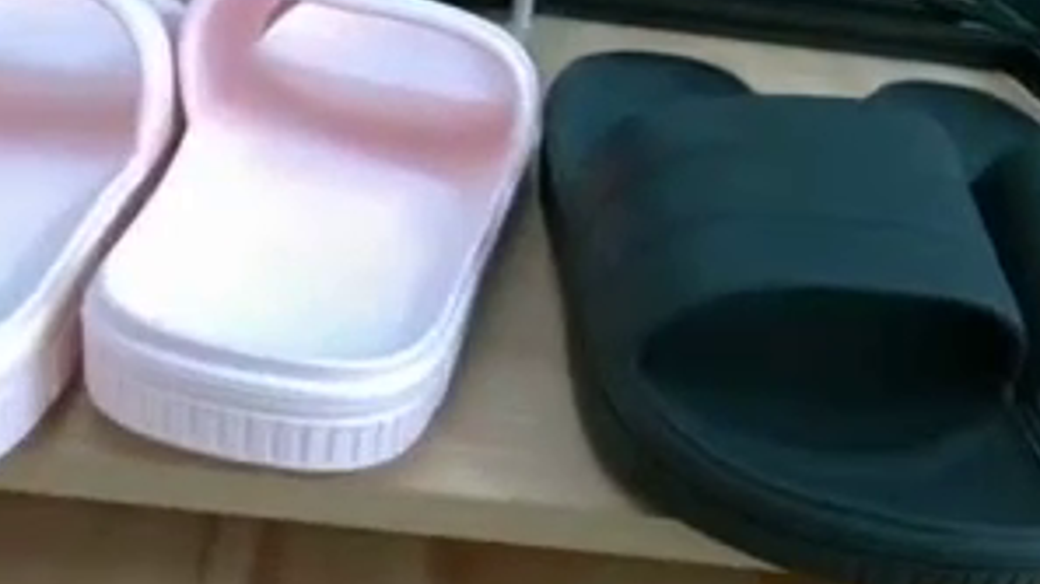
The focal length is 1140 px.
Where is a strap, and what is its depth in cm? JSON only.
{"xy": [751, 197], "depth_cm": 25.0}
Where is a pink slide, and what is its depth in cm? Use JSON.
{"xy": [288, 278], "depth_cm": 25.5}
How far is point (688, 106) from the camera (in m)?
0.275
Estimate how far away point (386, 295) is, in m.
0.259
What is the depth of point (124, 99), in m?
0.296
